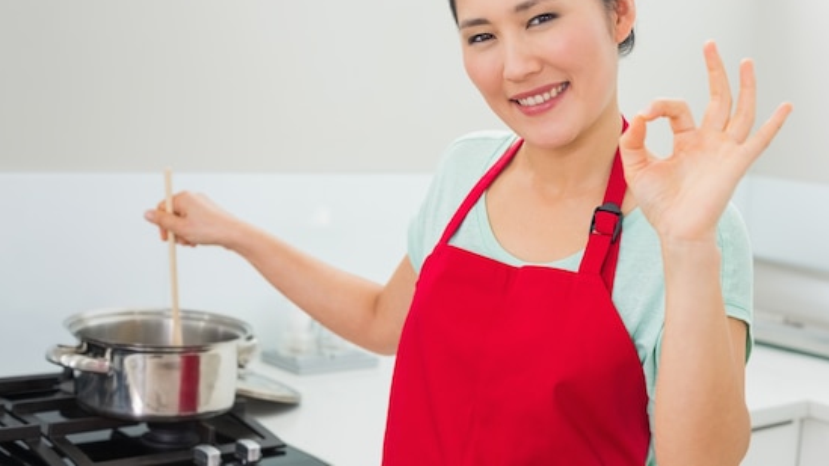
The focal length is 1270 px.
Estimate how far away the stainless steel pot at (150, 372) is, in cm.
178.0
